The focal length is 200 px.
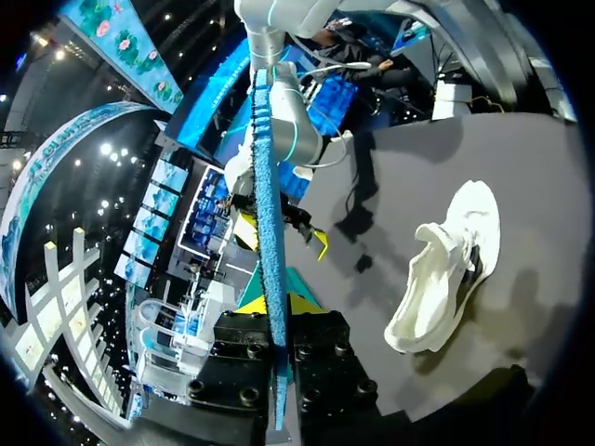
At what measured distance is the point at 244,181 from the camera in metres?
0.329

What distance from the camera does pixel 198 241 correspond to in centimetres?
581.1

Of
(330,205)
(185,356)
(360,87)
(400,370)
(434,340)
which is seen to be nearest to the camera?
(434,340)

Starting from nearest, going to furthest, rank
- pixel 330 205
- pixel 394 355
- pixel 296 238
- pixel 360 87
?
pixel 394 355
pixel 330 205
pixel 296 238
pixel 360 87

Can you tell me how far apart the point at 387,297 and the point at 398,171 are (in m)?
0.323

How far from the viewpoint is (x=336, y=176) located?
767 millimetres

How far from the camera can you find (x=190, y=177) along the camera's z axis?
5594 millimetres

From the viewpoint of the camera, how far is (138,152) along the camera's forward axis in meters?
4.340

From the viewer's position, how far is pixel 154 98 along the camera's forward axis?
126.59 inches

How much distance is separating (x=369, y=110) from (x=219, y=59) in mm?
2185

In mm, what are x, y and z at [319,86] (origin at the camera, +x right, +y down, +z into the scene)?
(399, -1923, 2290)

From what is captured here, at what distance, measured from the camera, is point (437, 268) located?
8.10 inches

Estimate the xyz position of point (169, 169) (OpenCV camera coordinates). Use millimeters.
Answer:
(-3887, -1697, 5283)

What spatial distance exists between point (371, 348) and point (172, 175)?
21.785 ft

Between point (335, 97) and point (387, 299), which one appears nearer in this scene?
point (387, 299)

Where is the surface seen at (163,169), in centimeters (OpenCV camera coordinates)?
(-410.7, -170.2, 519.6)

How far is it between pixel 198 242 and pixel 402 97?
6268 mm

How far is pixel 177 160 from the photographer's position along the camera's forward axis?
5.305 metres

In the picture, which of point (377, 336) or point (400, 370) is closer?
point (400, 370)

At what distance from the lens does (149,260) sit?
5.373m

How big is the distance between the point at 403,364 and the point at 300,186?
2207 mm

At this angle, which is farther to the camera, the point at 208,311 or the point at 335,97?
the point at 208,311

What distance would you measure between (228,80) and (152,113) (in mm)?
3864
